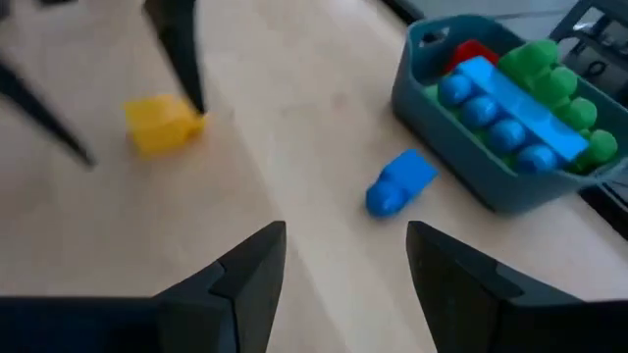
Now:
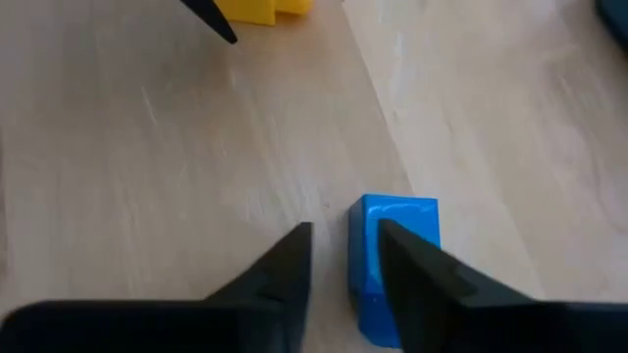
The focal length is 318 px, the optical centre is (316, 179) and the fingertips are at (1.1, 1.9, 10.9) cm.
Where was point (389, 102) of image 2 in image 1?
[268, 177]
